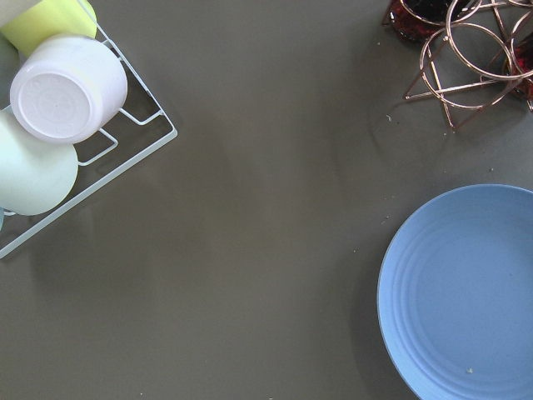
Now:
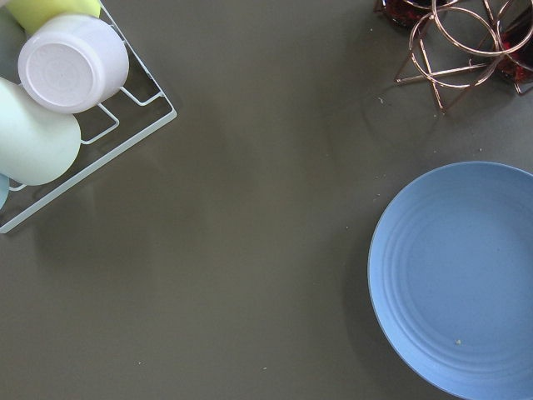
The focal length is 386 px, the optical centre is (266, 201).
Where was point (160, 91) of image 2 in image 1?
[160, 109]
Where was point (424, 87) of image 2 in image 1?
[434, 104]
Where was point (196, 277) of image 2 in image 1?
[199, 303]
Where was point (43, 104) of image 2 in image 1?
[37, 136]
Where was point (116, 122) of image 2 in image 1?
[114, 143]
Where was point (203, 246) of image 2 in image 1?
[206, 271]
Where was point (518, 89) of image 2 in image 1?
[531, 106]
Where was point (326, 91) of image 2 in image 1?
[332, 108]
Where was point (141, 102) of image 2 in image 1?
[141, 122]
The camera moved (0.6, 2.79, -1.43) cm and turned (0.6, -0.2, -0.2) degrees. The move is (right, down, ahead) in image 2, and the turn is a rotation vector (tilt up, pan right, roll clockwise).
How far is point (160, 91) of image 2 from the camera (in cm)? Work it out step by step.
In image 1: (160, 109)
Lens distortion: small
Without the rotation = (160, 109) rotated by (-0.6, 0.2, 0.2) degrees = (162, 113)
Disparity in y = 113 - 91 = 22 px
Pixels from centre = 113 - 201 = -88 px
Depth = (focal length · move down - pixels from centre · move ahead) / disparity = (386 · 2.79 - (-88) · (-1.43)) / 22 = (1076.94 - 125.84) / 22 = 951.1 / 22 = 43.2 cm
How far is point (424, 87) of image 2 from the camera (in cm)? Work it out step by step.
In image 1: (434, 104)
Lens distortion: small
Without the rotation = (434, 104) rotated by (-0.6, 0.2, 0.2) degrees = (436, 109)
Disparity in y = 109 - 87 = 22 px
Pixels from centre = 109 - 201 = -92 px
Depth = (focal length · move down - pixels from centre · move ahead) / disparity = (386 · 2.79 - (-92) · (-1.43)) / 22 = (1076.94 - 131.56) / 22 = 945.38 / 22 = 43.0 cm
